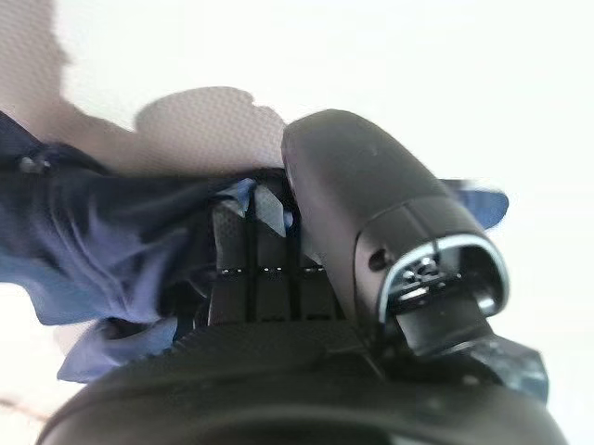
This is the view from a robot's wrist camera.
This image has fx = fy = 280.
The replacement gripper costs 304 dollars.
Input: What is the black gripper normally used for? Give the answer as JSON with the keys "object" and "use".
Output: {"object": "black gripper", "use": "grasping and holding things"}
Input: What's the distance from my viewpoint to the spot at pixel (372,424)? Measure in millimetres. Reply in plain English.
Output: Maybe 41 millimeters.
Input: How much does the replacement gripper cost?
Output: The replacement gripper costs 304 dollars.
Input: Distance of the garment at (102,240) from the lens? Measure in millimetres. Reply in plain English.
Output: That's 126 millimeters.
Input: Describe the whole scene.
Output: A black gripper reaches in from the bottom of the picture, over a crumpled piece of dark blue fabric. The background is very bright and mostly white, with a beige textured area at the upper left.
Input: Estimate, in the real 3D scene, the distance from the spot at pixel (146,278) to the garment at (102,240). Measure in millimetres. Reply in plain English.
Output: 25 millimeters
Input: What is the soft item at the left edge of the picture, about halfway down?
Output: Dark blue cloth
